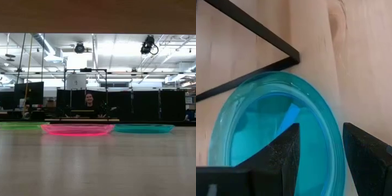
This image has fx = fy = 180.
Relative to the gripper's current aim, how far over and up or down is the black bar at <258, 28>? Answer: 0.05 meters left, 0.06 meters up
In the direction the gripper is pointing, how far off is the black bar at <258, 28>? Answer: 0.05 meters
